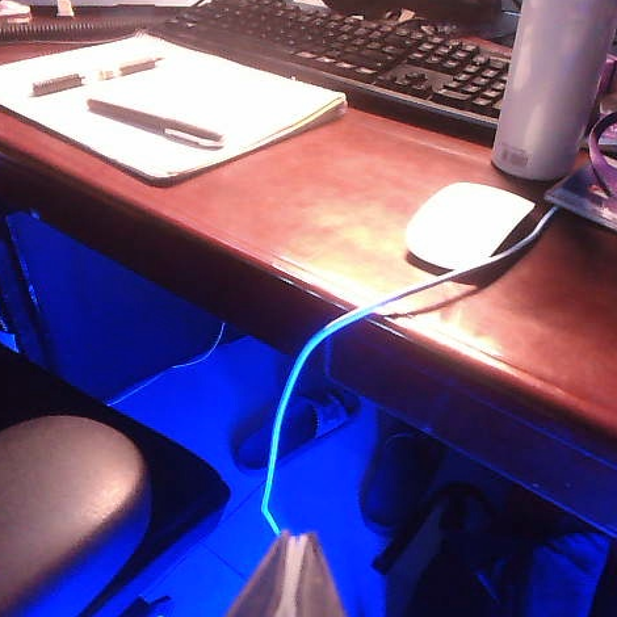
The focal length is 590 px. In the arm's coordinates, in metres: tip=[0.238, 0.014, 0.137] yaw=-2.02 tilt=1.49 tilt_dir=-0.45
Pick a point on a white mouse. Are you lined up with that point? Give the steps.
White mouse: pixel (465, 219)
Where the gripper would land if lowered vertically: below the picture
Offset right in the picture ~ 0.080 m
Offset up in the picture ~ 0.297 m
Picture right, in the arm's axes = (cos(yaw), sin(yaw)) = (cos(-2.02), sin(-2.02)) = (-0.434, -0.901)
Picture up, in the arm's axes = (-sin(yaw), cos(yaw)) = (0.901, -0.434)
Move = offset right * picture right + offset up * picture up = 0.080 * (-0.434, -0.901) + 0.297 * (0.901, -0.434) = (0.233, -0.201) m
New position = tip + move = (0.238, 0.014) + (0.233, -0.201) = (0.471, -0.187) m
Distance to move = sqrt(0.233**2 + (-0.201)**2) = 0.308 m
Lined up (within 0.02 m)? 0.308 >= 0.02, so no
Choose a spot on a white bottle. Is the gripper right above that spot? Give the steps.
White bottle: pixel (567, 22)
Where the gripper would land if lowered vertically: below the picture
Offset right in the picture ~ 0.145 m
Offset up in the picture ~ 0.379 m
Picture right, in the arm's axes = (cos(yaw), sin(yaw)) = (cos(-2.02), sin(-2.02)) = (-0.434, -0.901)
Picture up, in the arm's axes = (-sin(yaw), cos(yaw)) = (0.901, -0.434)
Move = offset right * picture right + offset up * picture up = 0.145 * (-0.434, -0.901) + 0.379 * (0.901, -0.434) = (0.279, -0.295) m
New position = tip + move = (0.238, 0.014) + (0.279, -0.295) = (0.517, -0.281) m
Distance to move = sqrt(0.279**2 + (-0.295)**2) = 0.406 m
Lined up (within 0.02 m)? 0.406 >= 0.02, so no
